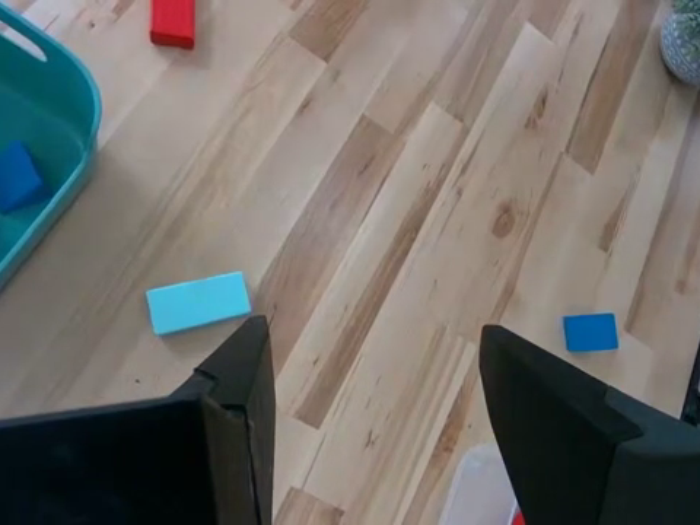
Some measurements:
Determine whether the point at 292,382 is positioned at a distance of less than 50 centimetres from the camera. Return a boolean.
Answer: true
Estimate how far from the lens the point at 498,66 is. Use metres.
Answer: 0.438 metres
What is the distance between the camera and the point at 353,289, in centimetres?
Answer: 36.0 centimetres
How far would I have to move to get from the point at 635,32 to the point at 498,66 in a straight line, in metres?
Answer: 0.202 metres
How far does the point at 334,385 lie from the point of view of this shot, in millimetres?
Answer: 343 millimetres
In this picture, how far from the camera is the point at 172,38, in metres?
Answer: 0.340 metres
